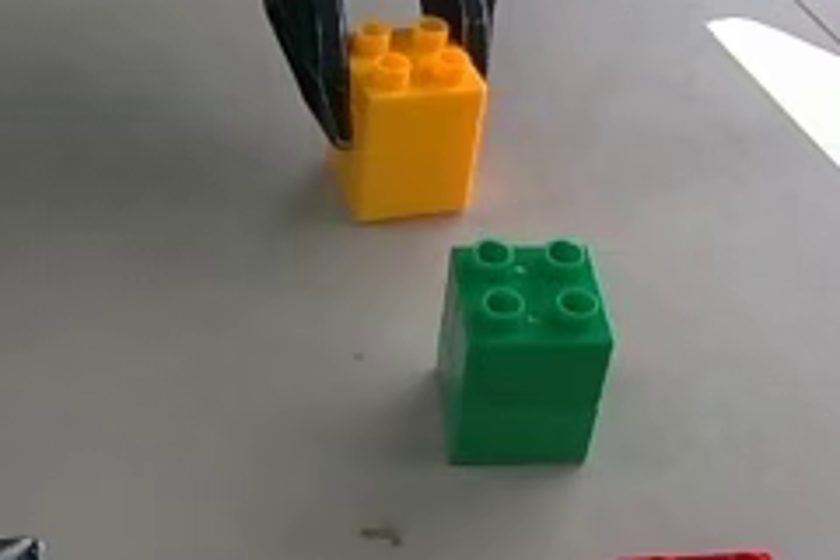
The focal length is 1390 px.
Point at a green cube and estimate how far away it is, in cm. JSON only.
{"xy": [523, 362], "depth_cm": 28.0}
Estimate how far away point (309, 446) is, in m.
0.300
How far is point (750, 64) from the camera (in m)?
0.424
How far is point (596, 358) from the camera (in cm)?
28.1
